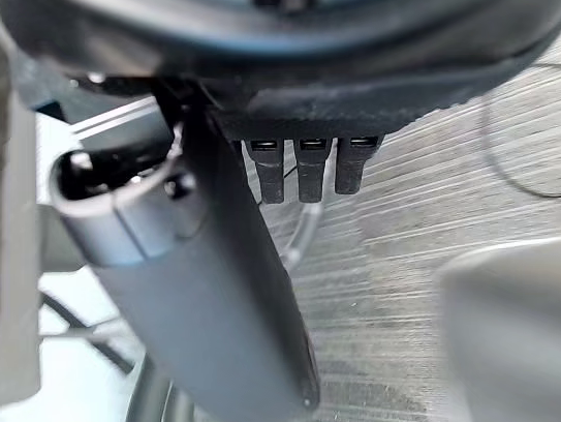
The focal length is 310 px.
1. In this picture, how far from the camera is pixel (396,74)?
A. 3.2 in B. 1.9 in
B
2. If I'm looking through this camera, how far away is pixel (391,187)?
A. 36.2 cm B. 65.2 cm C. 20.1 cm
B
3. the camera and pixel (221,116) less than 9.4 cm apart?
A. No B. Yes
B
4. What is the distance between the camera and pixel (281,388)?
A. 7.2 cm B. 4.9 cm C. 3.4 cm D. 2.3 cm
A
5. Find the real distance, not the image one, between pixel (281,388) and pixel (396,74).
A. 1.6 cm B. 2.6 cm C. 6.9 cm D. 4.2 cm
C
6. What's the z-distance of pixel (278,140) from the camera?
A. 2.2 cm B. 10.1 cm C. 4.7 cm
B
